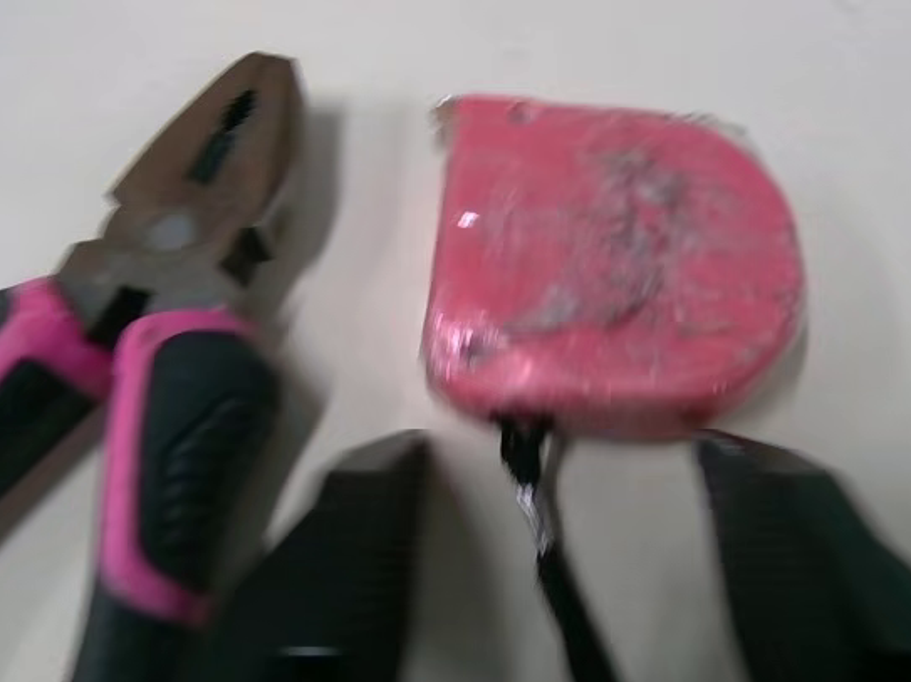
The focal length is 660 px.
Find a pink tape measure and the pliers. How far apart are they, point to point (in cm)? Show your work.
Pink tape measure: pixel (613, 250), depth ~ 10.4 cm
Pliers: pixel (151, 319), depth ~ 9.1 cm
Gap across the image ~ 6.8 cm
Depth gap = 10.4 - 9.1 = 1.3 cm
Total distance = sqrt(gap across the image**2 + depth gap**2) = sqrt(6.8**2 + 1.3**2) = 6.9 cm
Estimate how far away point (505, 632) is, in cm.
9.0
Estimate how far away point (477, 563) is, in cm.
9.5
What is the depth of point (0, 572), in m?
0.09
